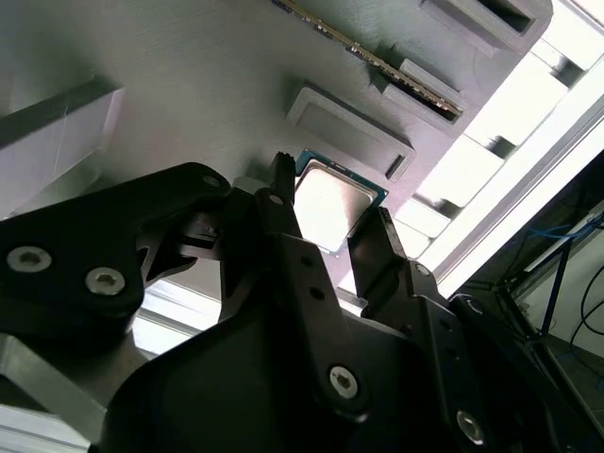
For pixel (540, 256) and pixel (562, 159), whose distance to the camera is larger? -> pixel (540, 256)
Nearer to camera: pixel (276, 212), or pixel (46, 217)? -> pixel (46, 217)
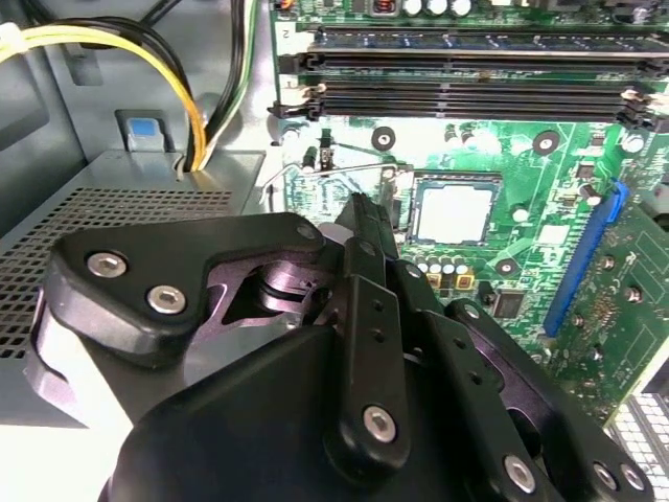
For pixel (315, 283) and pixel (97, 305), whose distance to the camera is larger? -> pixel (315, 283)
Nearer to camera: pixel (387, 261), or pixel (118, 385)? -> pixel (118, 385)
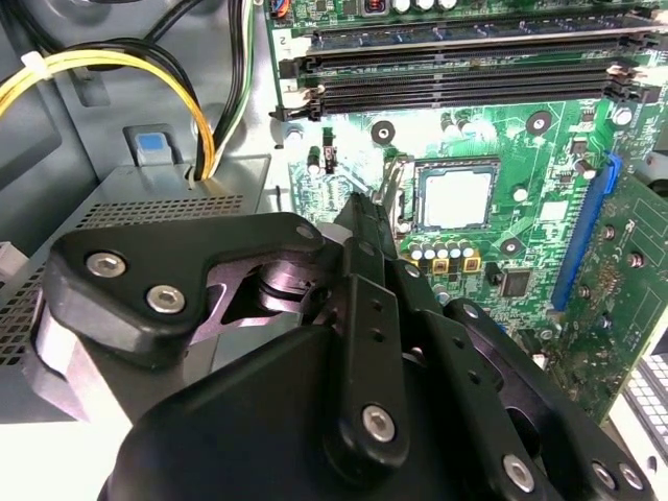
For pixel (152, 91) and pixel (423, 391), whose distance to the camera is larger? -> pixel (152, 91)
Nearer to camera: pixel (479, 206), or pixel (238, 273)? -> pixel (238, 273)
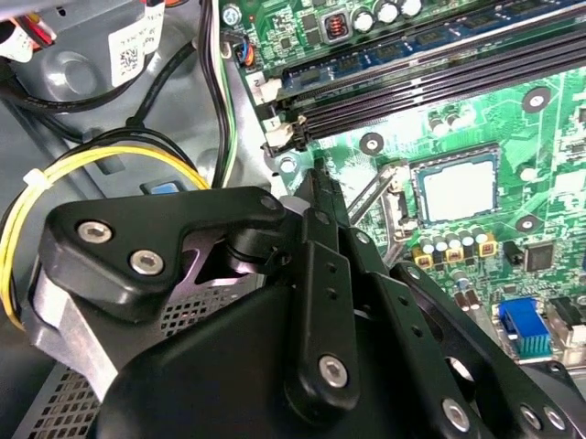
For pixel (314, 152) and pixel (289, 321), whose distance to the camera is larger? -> pixel (314, 152)
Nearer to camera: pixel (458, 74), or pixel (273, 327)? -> pixel (273, 327)
